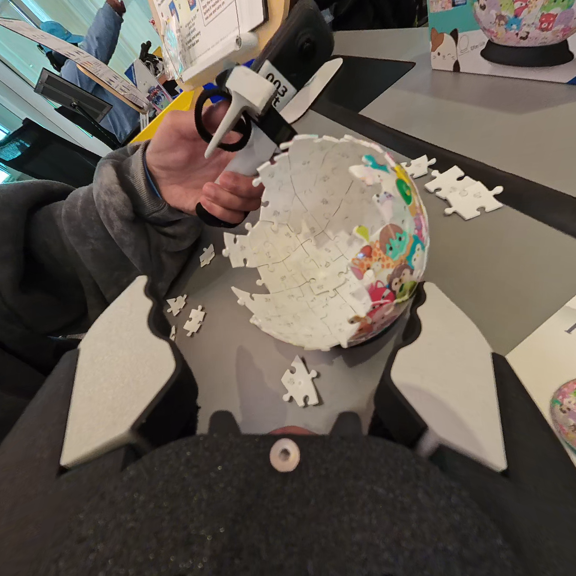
1. Which of the two, the spot at pixel (x=317, y=240) or the spot at pixel (x=414, y=378), is further from the camera? Reply in plain English.
The spot at pixel (x=317, y=240) is more distant.
2. What's the depth to the spot at pixel (x=401, y=15)? [mm] Reply in plain English.
Maybe 853 mm.
3. The spot at pixel (x=414, y=378) to the spot at pixel (x=85, y=435), how far? [mm] Reply in plain English.
roughly 84 mm
4. Is the spot at pixel (x=146, y=112) at a shallower depth than the spot at pixel (x=130, y=342)?
no
5. Can you tell how far the spot at pixel (x=85, y=435) is from the camera? [mm] Reply in plain English.
Somewhere near 55 mm.
6. If I'm looking through this camera, how far away is the spot at pixel (x=260, y=359)? [mm] Reply in plain English.
That's 224 mm.
